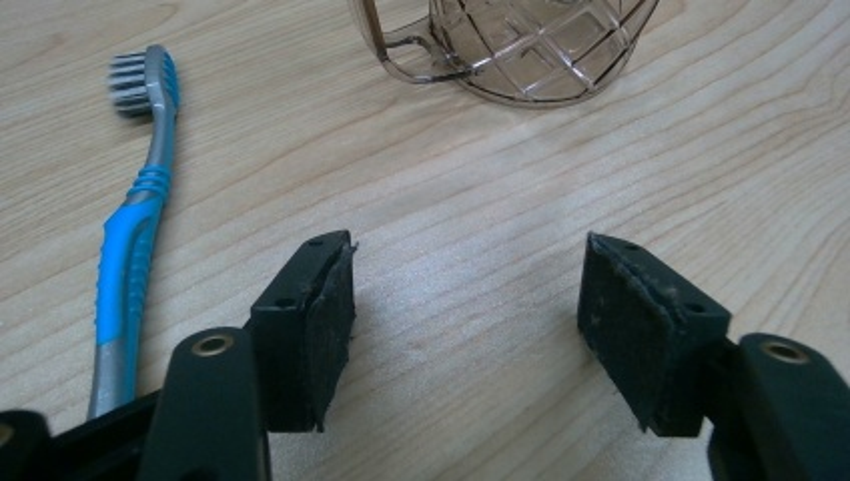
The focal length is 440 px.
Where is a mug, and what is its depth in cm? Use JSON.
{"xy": [512, 49], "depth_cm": 12.7}
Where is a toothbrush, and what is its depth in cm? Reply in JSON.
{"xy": [135, 223], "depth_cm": 10.9}
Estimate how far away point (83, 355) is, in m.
0.102
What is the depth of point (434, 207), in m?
0.124
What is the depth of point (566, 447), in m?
0.093
